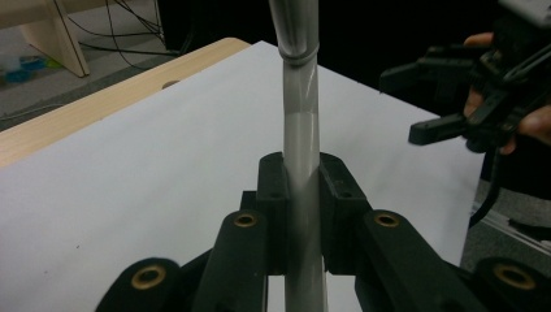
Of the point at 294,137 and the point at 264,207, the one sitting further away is the point at 294,137.
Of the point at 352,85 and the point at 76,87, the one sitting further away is the point at 76,87.
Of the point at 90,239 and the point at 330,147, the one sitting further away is the point at 330,147.
